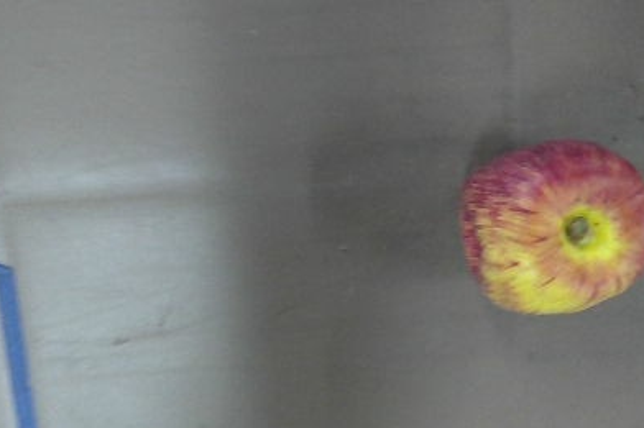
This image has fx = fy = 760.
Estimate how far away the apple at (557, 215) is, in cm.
33.5
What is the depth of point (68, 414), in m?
0.436
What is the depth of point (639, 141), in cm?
39.1
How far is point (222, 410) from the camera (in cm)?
43.2
